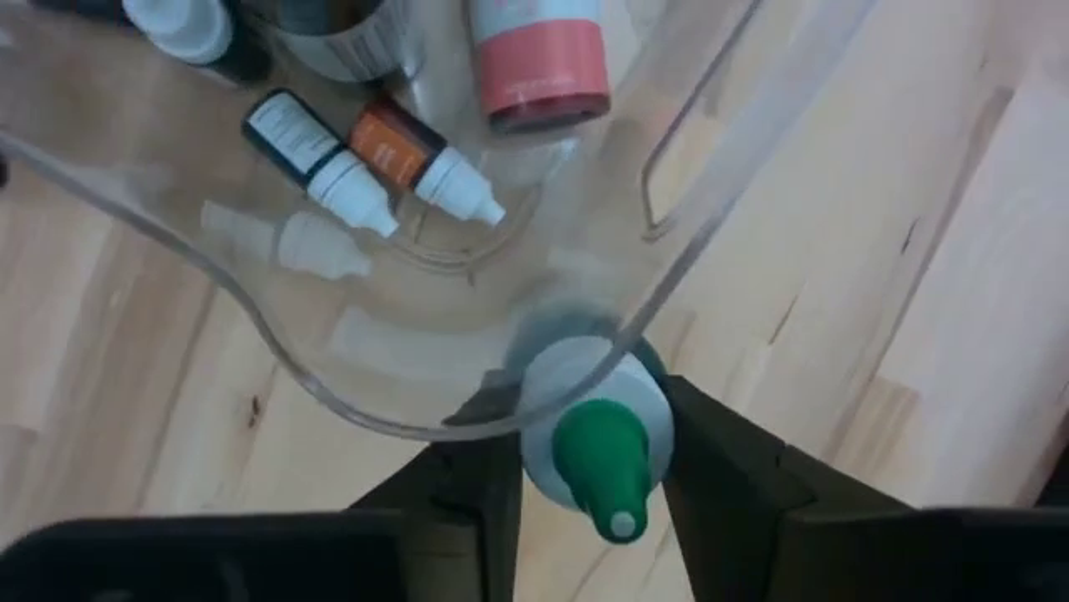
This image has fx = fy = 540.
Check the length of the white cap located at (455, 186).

2.4 centimeters.

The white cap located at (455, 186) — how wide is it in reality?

1.5 centimeters.

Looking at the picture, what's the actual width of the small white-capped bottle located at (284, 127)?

1.5 centimeters.

